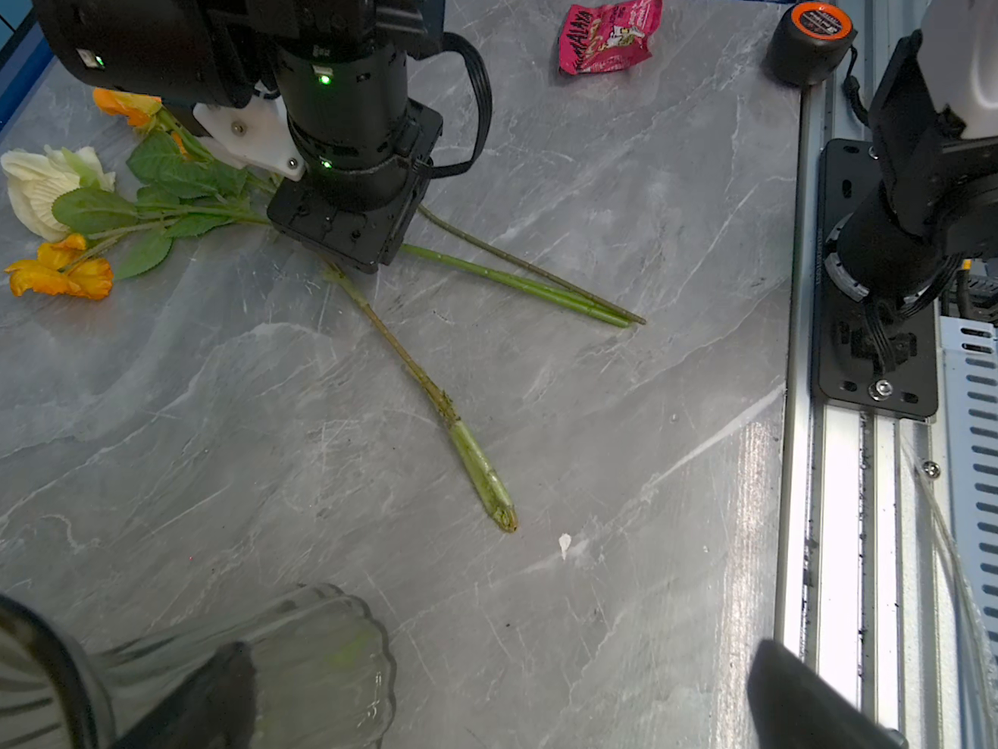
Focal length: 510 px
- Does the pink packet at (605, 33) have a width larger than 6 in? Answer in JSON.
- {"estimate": false}
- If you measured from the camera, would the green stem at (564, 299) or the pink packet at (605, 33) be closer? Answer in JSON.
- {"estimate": "green stem"}
